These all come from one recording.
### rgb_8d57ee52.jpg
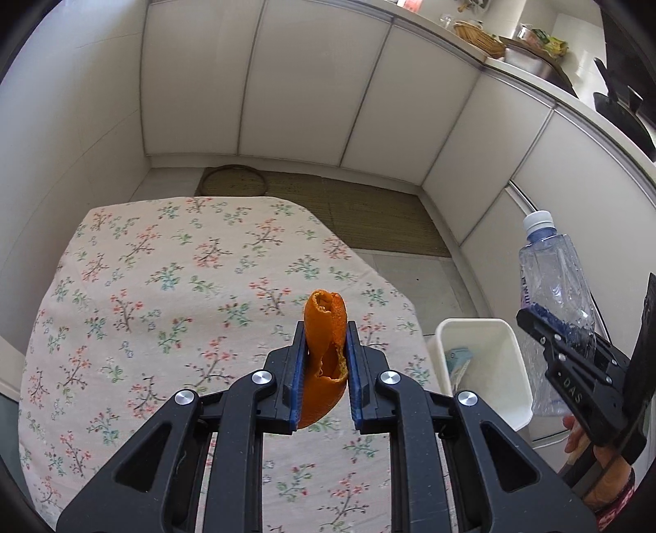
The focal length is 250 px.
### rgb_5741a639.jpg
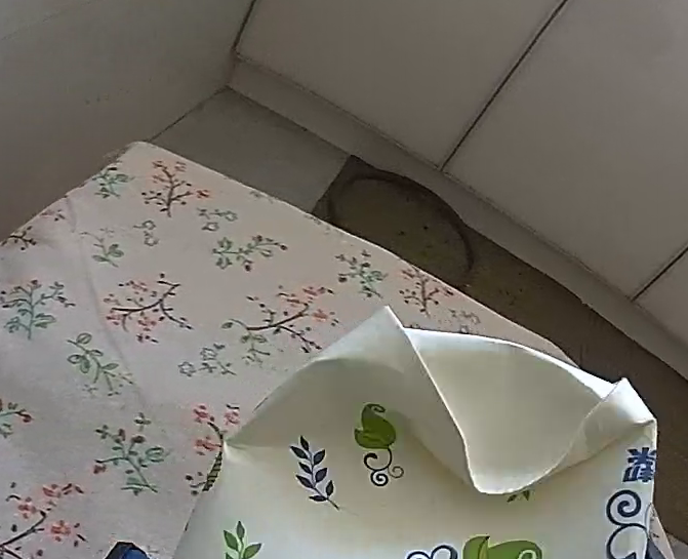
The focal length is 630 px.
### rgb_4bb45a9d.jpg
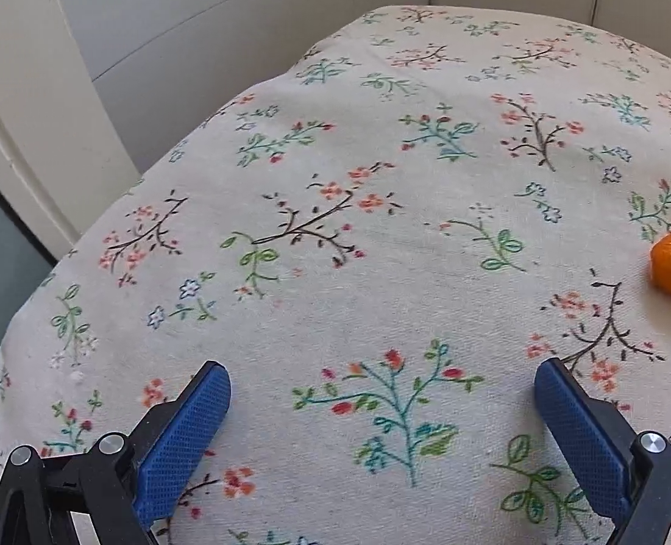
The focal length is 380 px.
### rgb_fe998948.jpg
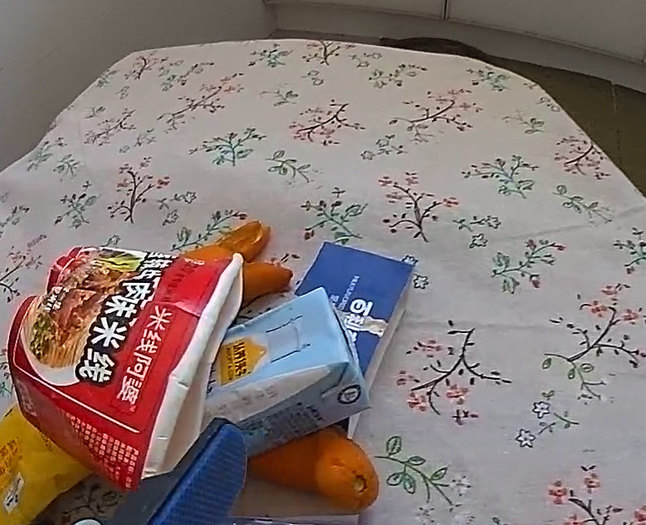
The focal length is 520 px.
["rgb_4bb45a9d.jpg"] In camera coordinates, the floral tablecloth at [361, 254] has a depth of 14.4 centimeters.
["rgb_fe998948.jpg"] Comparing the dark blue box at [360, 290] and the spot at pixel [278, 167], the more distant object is the spot at pixel [278, 167].
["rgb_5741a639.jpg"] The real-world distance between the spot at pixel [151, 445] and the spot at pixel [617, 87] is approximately 81.1 centimeters.
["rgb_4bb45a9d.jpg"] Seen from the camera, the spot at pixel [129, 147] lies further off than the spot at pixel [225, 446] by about 20.7 centimeters.
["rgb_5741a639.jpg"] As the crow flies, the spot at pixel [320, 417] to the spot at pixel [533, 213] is 96.3 centimeters.
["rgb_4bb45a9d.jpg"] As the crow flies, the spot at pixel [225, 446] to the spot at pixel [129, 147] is 32.0 centimeters.
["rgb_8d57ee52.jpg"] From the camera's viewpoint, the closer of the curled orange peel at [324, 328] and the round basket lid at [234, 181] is the curled orange peel.
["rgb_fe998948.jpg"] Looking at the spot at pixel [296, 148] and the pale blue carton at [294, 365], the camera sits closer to the pale blue carton at [294, 365].
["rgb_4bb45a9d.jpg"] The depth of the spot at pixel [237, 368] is 12.5 centimeters.
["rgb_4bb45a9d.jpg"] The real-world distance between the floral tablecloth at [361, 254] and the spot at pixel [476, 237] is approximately 4.5 centimeters.
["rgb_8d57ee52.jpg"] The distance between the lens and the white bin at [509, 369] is 38.5 centimeters.
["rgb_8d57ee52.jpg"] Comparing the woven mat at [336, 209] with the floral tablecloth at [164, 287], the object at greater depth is the woven mat.
